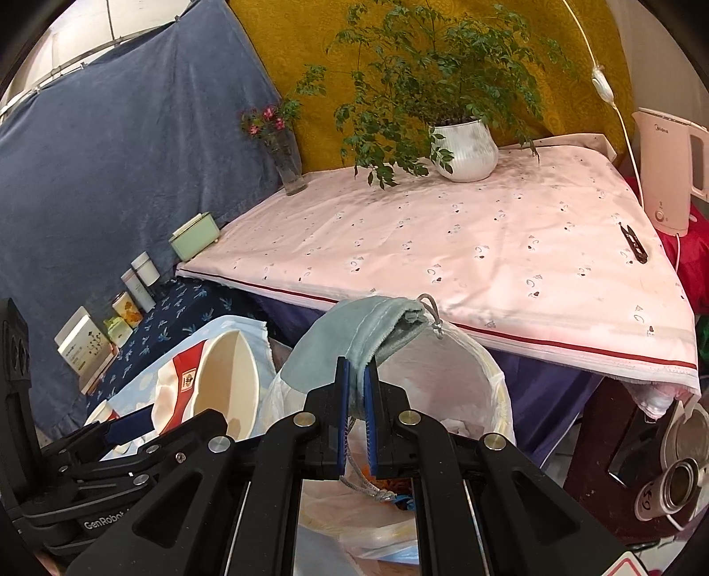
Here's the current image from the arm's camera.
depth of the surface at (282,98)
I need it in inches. 34.3 inches
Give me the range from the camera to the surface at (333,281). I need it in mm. 395 millimetres
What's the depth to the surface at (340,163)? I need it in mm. 1084 millimetres
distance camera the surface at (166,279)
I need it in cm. 95.6 centimetres
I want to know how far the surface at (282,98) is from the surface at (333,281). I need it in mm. 962 millimetres
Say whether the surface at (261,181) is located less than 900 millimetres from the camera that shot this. No
